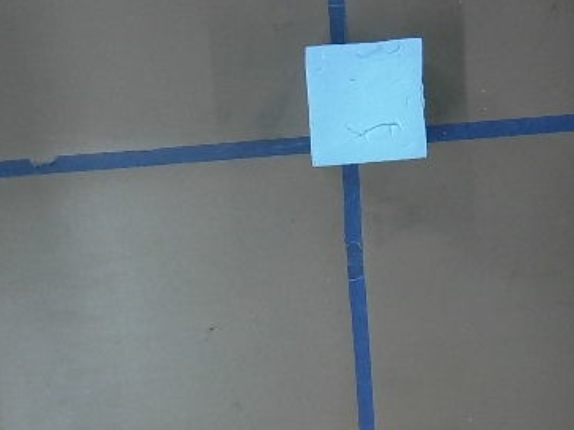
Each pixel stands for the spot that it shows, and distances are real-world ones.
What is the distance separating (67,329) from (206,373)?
9.2 cm

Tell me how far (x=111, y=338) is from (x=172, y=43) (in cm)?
18.4

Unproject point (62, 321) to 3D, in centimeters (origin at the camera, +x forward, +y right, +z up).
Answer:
(46.7, -14.1, -6.7)

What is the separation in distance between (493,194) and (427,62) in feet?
0.29

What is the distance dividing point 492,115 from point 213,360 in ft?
0.75

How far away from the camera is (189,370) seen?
0.47m

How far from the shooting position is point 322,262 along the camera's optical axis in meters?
0.45

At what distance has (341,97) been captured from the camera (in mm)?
382

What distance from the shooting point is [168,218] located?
455 millimetres

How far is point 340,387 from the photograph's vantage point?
465 millimetres

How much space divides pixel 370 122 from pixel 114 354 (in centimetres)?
22.1

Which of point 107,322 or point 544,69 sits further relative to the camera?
point 107,322

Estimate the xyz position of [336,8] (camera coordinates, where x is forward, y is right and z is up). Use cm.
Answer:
(43.3, 2.9, 11.8)

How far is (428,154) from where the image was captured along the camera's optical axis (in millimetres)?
442

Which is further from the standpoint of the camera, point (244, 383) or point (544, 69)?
point (244, 383)

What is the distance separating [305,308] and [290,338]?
0.02 m

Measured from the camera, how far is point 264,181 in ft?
1.47

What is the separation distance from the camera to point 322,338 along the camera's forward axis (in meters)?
0.46

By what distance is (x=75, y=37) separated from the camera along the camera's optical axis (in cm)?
44.3

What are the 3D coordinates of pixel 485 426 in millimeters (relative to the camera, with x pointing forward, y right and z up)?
(464, 129, -136)

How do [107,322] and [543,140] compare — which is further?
[107,322]
